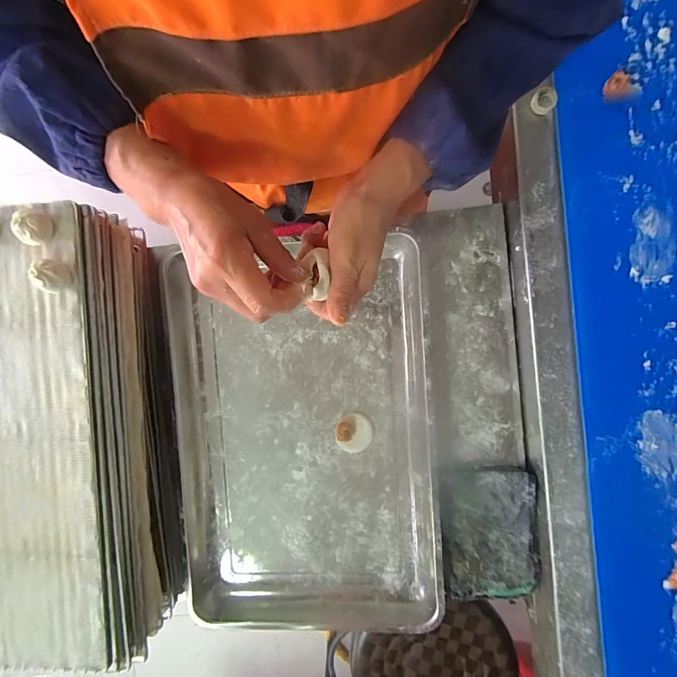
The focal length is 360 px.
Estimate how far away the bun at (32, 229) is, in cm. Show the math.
Opposite edges: (10, 227), (54, 227)
Actual span ≈ 5.3 cm
Span in the image = 54 − 10 = 44 px
Depth = focal length × actual span ÷ span in the image = 360 × 5.3 ÷ 44 = 43.4 cm
